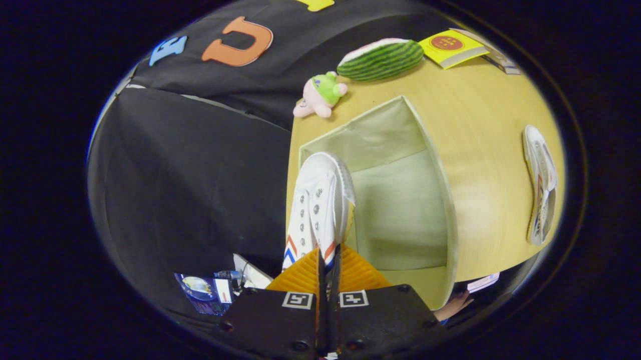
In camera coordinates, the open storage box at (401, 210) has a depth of 30.0 cm.
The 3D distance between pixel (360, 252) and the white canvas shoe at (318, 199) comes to 26.3 cm.
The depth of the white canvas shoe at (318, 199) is 14.3 cm.
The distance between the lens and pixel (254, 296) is 6.1 cm.
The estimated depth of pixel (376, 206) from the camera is 34.2 cm.
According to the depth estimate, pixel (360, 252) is 33.6 cm from the camera.
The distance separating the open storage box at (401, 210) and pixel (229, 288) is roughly 85.6 cm.
